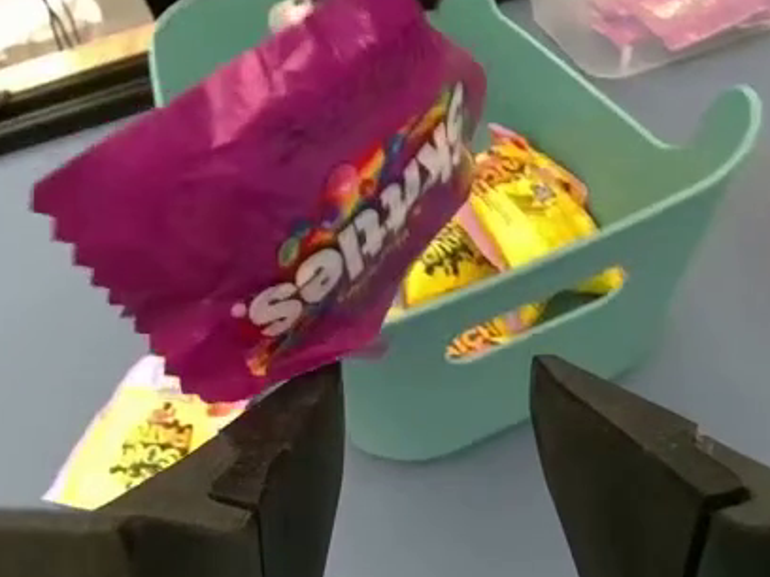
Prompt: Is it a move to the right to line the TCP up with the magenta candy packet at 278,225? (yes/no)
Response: no

